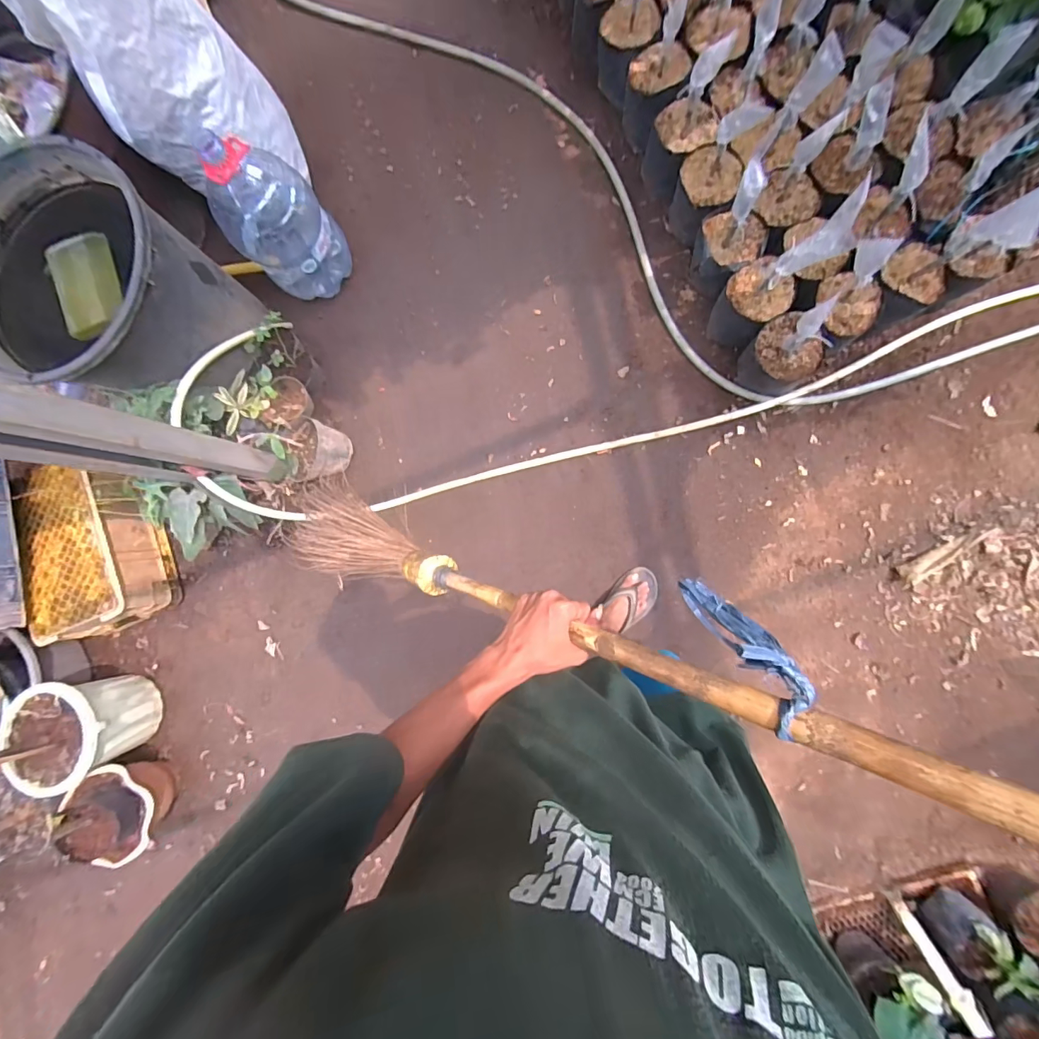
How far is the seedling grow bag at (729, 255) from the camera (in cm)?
114.7
